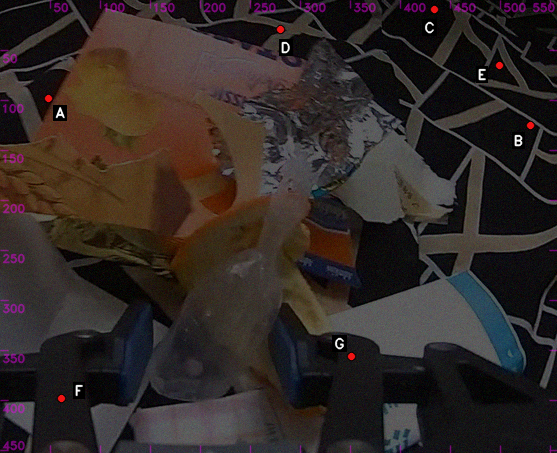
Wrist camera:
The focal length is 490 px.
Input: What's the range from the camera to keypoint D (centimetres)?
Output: 31.8
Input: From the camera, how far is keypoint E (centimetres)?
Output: 33.8
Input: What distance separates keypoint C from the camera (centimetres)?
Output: 34.7
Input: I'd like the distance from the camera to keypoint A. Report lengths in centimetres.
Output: 22.8
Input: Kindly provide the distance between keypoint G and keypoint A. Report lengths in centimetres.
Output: 21.1
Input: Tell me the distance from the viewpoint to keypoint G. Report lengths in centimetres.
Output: 8.9
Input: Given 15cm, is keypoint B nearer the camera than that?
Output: No
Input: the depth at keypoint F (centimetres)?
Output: 6.8
